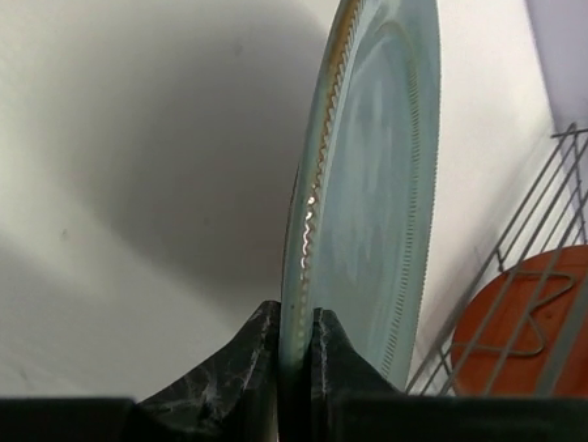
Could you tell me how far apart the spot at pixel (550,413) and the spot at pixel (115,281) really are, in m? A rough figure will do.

0.20 m

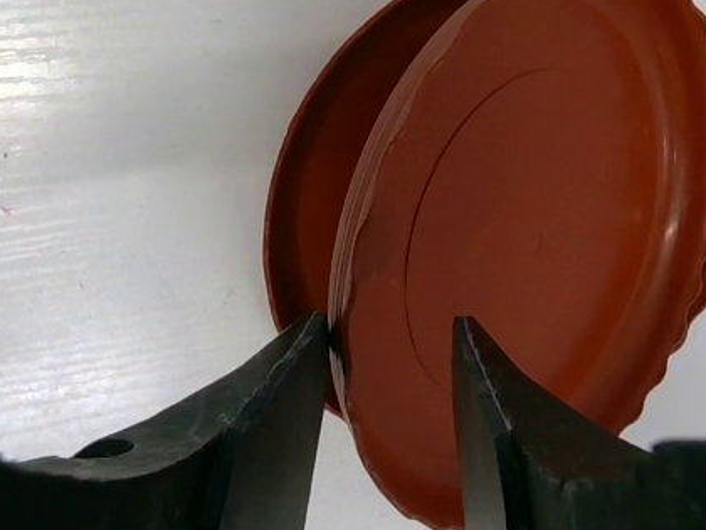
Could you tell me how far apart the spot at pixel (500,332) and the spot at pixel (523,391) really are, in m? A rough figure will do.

0.13 m

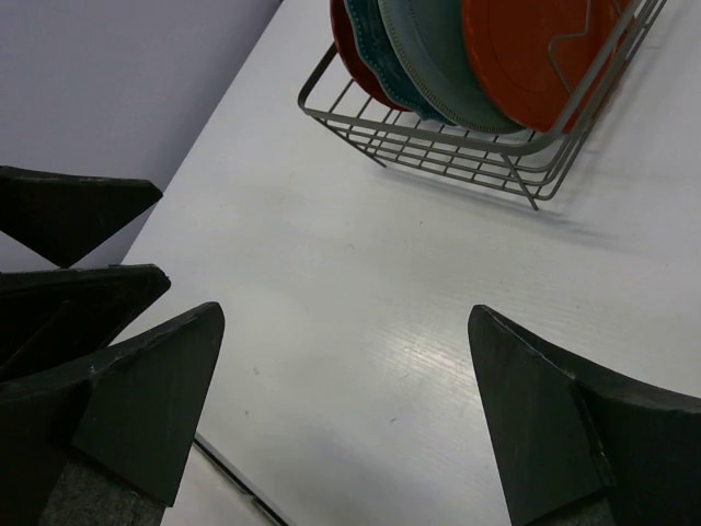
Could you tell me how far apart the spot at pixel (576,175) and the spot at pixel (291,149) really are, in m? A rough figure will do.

0.36 m

